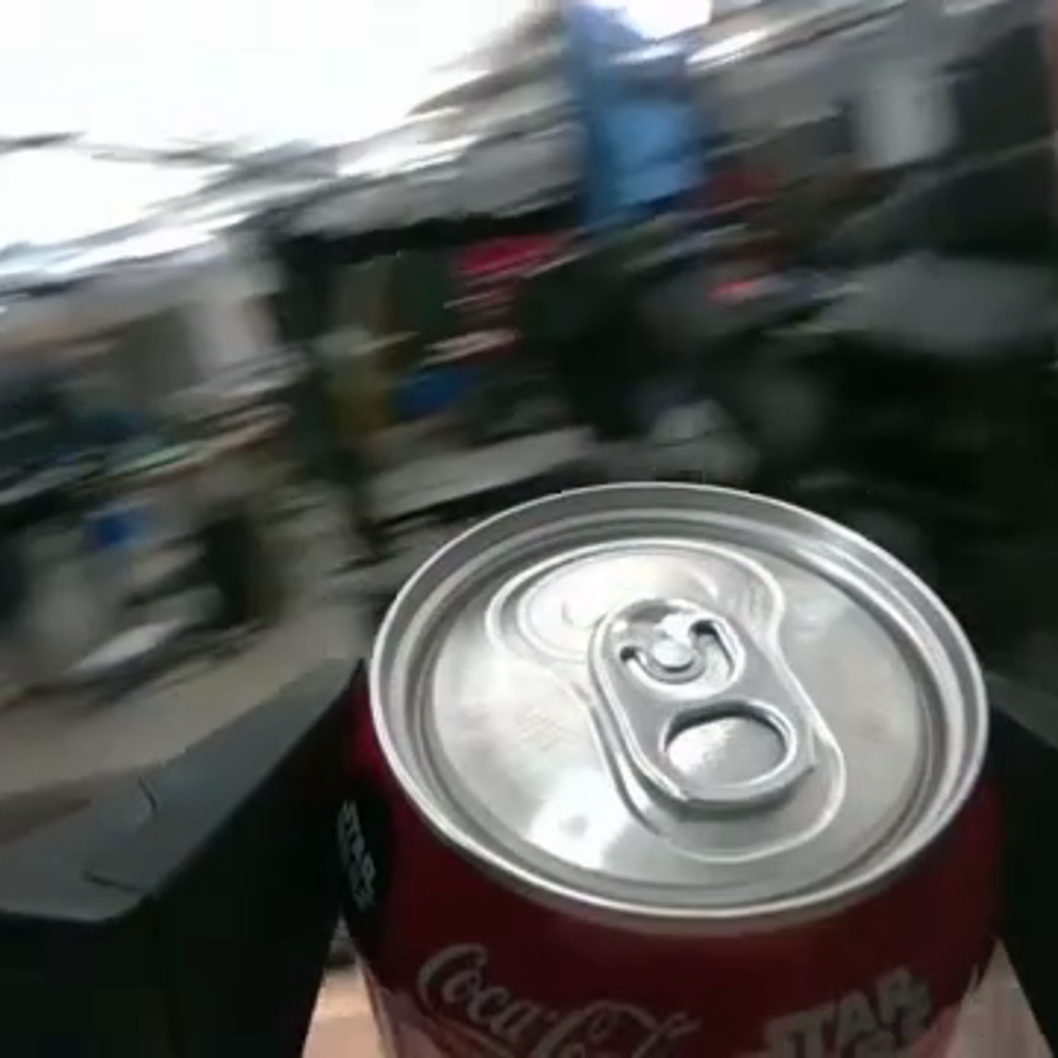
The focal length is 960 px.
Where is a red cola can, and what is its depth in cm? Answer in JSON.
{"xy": [668, 836], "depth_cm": 7.5}
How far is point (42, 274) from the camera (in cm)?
400.9
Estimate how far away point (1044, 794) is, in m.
0.08
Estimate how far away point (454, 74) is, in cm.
409.7
